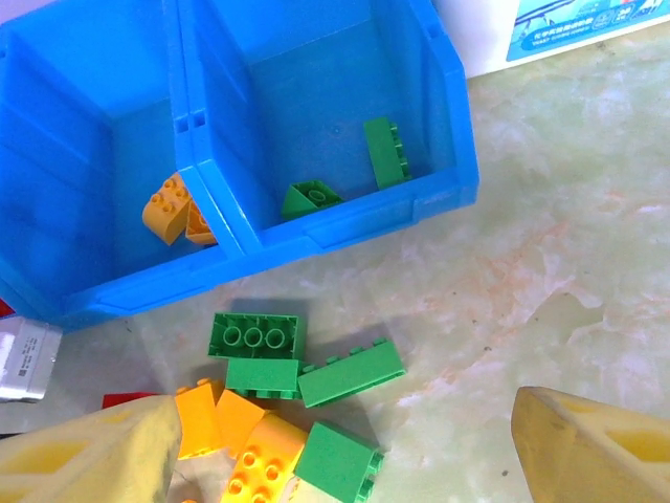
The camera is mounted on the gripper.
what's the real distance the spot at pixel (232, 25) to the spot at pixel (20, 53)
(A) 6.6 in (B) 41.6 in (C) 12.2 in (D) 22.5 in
(A)
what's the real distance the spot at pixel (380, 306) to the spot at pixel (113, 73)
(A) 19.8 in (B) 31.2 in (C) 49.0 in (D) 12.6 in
(D)
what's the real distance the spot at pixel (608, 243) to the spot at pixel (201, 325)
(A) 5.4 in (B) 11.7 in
(B)
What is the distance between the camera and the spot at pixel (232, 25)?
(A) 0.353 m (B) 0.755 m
(A)
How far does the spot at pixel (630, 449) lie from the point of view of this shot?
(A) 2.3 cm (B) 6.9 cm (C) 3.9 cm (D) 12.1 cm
(B)
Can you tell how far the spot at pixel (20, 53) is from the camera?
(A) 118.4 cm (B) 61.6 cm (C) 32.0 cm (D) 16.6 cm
(C)
